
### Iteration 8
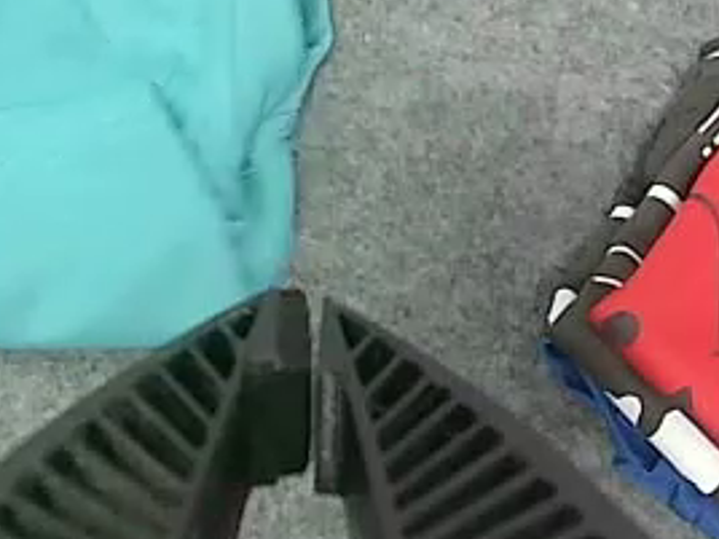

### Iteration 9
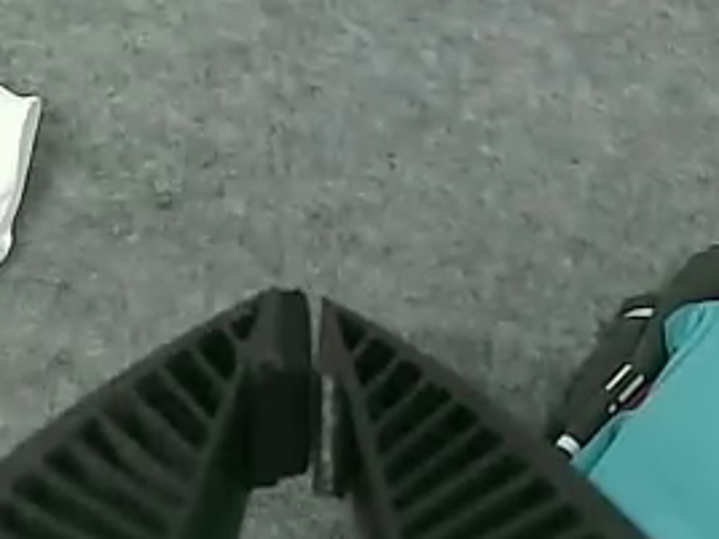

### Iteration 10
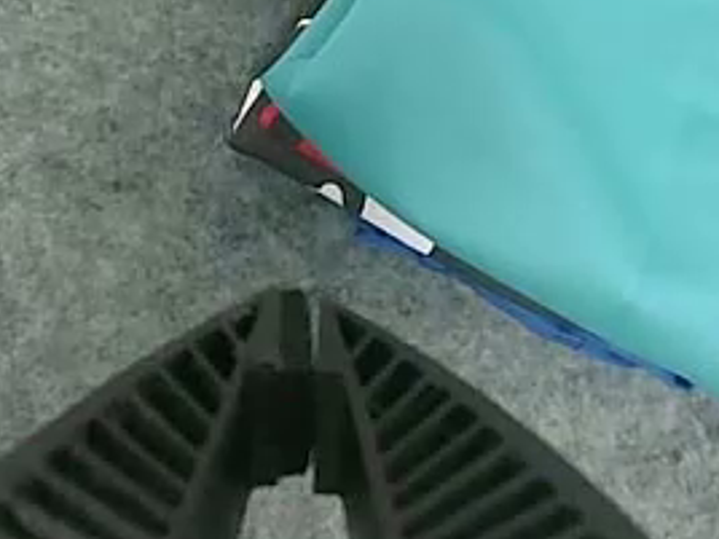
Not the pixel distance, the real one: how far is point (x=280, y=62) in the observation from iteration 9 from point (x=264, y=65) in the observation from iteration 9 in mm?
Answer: roughly 7mm
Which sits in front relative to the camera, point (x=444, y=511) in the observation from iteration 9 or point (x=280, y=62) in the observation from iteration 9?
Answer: I'd say point (x=444, y=511) in the observation from iteration 9.
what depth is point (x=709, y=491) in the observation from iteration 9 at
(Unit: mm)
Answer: The depth is 352mm.
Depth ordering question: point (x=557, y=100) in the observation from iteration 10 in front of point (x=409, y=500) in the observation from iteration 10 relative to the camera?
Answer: nope
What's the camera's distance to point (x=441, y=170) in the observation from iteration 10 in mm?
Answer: 284mm.
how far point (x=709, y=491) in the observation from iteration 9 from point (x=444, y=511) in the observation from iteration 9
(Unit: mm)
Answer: The distance is about 269mm.
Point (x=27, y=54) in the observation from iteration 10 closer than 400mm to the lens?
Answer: yep
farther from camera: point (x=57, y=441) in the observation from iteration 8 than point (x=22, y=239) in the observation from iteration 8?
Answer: nope
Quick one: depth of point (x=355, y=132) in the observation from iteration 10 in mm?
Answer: That's 282mm.
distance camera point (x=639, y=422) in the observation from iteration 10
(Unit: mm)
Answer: That's 369mm.
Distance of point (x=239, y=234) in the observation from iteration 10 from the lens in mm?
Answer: 332mm from the camera.
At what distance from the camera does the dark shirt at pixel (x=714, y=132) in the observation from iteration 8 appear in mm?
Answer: Roughly 349mm from the viewpoint.
